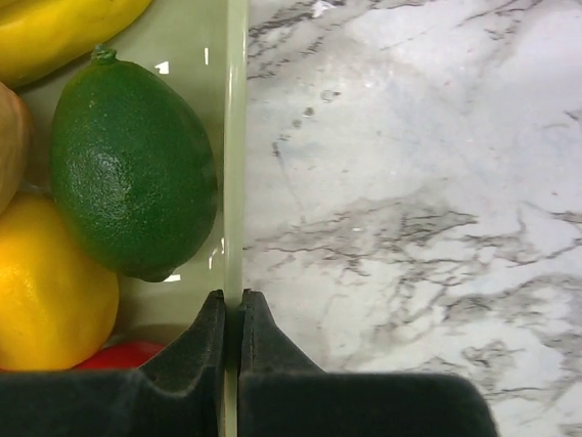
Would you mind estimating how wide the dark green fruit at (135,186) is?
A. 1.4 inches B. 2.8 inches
B
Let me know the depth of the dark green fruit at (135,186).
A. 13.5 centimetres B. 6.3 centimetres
A
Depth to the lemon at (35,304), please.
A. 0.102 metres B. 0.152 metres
B
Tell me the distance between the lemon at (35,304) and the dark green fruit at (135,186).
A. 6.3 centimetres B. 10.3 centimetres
A
